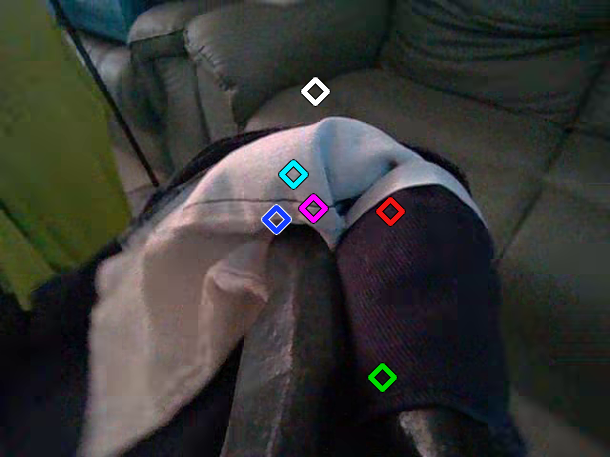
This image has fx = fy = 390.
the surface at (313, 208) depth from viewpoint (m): 0.079
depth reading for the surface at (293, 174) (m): 0.081
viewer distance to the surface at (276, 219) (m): 0.084
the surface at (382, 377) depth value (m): 0.056
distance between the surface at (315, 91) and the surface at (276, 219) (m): 0.805
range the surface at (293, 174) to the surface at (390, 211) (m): 0.022
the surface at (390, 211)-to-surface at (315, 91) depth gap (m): 0.756
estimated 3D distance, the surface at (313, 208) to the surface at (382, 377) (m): 0.036
